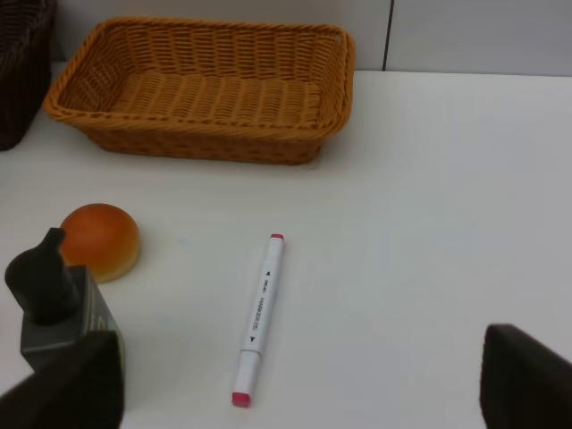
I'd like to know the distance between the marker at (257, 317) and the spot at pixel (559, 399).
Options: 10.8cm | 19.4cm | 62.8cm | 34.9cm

34.9cm

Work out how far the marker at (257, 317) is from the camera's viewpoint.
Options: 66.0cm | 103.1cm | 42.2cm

42.2cm

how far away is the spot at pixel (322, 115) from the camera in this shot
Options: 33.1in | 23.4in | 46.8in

23.4in

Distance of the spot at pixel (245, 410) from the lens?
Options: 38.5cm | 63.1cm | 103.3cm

38.5cm

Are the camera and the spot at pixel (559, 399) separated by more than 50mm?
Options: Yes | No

Yes

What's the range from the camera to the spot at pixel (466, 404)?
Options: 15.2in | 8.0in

15.2in

